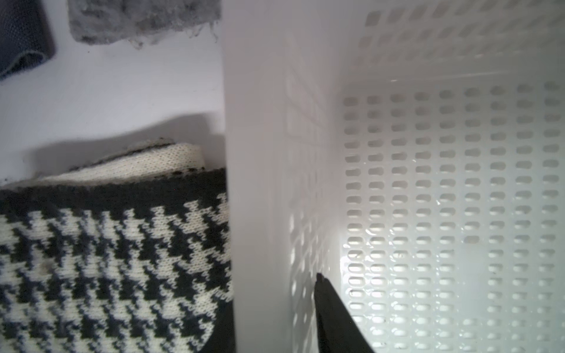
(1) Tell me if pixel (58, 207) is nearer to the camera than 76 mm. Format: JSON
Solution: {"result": false}
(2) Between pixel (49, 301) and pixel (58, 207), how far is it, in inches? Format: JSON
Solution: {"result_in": 3.1}
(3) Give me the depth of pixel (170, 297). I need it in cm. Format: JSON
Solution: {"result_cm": 15.6}
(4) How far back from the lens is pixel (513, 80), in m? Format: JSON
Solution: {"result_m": 0.127}
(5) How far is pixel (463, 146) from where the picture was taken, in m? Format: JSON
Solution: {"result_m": 0.134}
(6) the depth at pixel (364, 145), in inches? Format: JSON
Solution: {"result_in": 5.6}
